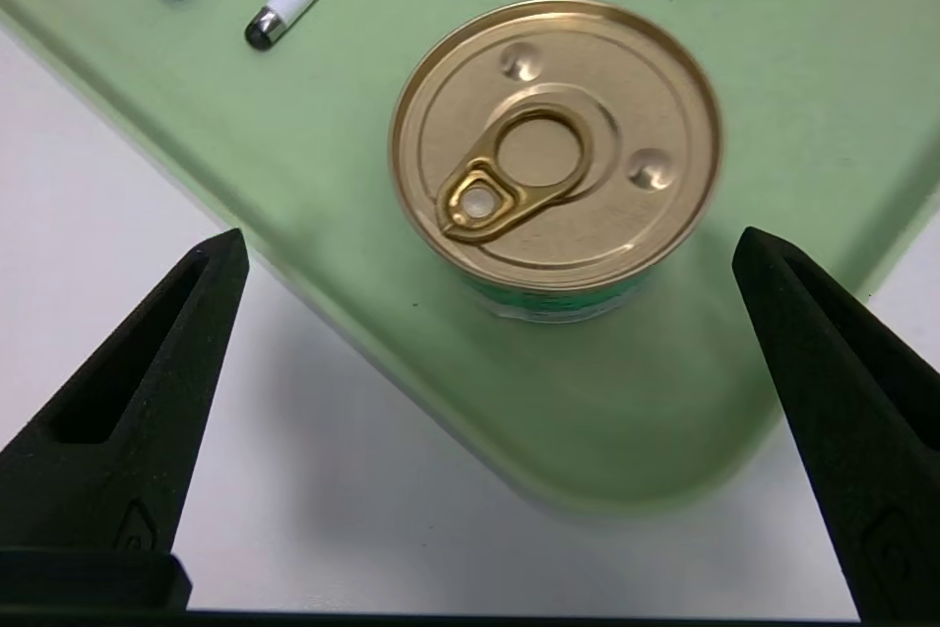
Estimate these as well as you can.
How wide do my fingers need to spread to hold the can located at (557, 128)?
Answer: roughly 0.061 m
Tell me the distance between the camera and the can located at (557, 128).
Answer: Approximately 0.120 m.
